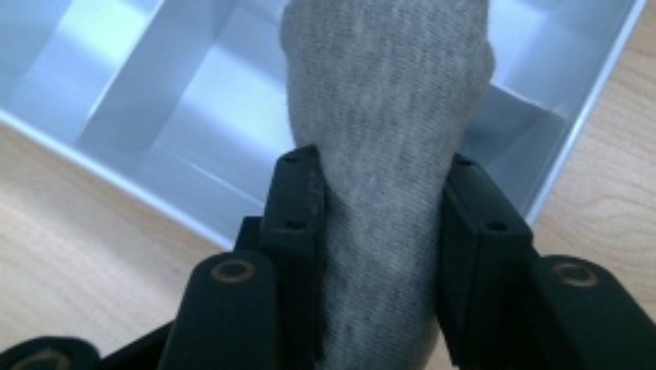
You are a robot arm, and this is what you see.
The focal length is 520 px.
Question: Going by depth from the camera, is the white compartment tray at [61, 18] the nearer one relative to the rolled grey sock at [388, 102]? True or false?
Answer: False.

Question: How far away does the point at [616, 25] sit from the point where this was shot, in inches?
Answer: Somewhere near 5.5 inches.

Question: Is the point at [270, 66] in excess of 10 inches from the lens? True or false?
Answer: False.

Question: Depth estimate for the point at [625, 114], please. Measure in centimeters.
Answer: The camera is 21.3 centimeters from the point at [625, 114].

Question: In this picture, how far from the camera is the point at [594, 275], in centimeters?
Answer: Around 7.1 centimeters.

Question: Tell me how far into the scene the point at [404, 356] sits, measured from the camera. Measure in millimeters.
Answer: It's about 91 millimeters away.

